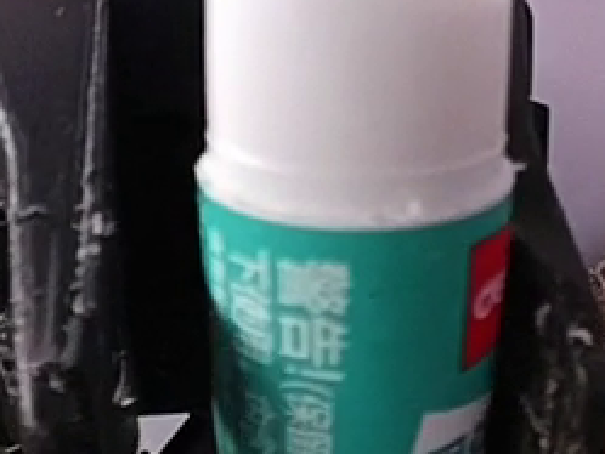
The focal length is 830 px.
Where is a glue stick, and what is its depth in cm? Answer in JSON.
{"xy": [355, 176], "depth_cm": 5.4}
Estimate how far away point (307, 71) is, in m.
0.05
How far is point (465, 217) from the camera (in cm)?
5.6
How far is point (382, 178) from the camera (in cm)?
5.4
